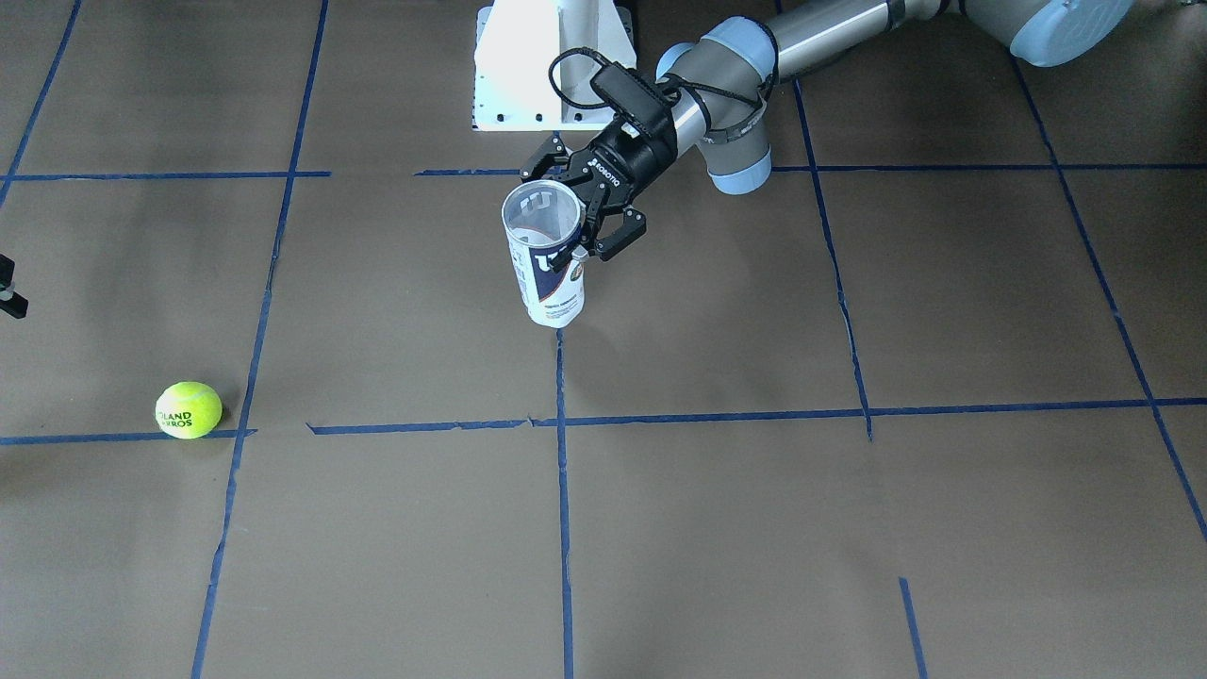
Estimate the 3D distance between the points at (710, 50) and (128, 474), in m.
0.829
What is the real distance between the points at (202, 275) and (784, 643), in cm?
88.6
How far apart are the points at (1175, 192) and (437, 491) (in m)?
1.209
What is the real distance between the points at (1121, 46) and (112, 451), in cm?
172.1
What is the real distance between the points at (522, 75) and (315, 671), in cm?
87.5
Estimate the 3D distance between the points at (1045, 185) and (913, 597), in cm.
69.5
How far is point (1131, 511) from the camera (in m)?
0.817
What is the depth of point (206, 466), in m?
0.789
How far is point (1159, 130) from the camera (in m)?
1.086
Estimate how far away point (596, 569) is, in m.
0.763
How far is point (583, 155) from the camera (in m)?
0.679
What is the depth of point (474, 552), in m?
0.766
